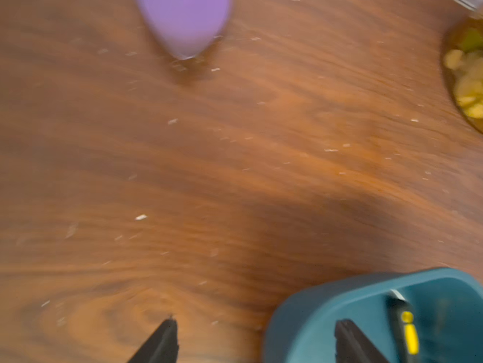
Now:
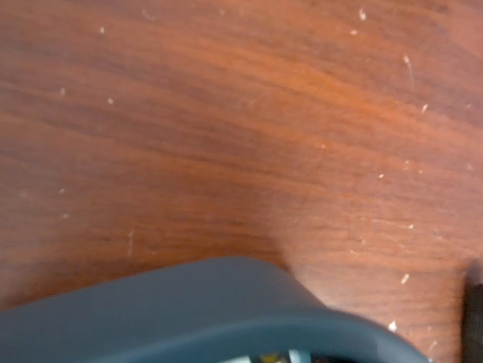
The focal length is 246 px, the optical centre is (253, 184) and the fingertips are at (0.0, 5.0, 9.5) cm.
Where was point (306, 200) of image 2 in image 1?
[411, 249]
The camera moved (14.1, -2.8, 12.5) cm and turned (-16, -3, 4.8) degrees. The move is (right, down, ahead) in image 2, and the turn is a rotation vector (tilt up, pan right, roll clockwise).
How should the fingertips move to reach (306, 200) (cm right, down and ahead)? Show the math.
Match in image 1: (411, 249)
Lens distortion: small
Without the rotation = (411, 249) rotated by (16, 3, -4.8) degrees = (427, 166)
Shift in x = 427 − 306 = 121 px
Pixels from centre = 427 − 253 = 174 px
Depth = (focal length × move right − pixels from centre × move ahead) / shift = (246 × 14.1 − 174 × 12.5) / 121 = (3468.6 − 2175) / 121 = 1293.6 / 121 = 10.7 cm
Right of the camera = (x − centre x) × depth / focal length = (306 − 253) × 10.7 / 246 = 2.3 cm
Down from the camera = (y − centre y) × depth / focal length = (200 − 184) × 10.7 / 246 = 0.7 cm
From the fingertips = (right, down, depth) − fingertips = (2.3, 0.7, 10.7) − (0.0, 5.0, 9.5) = (2.3, -4.3, 1.2) cm
Would the fingertips close on that exact spot? no
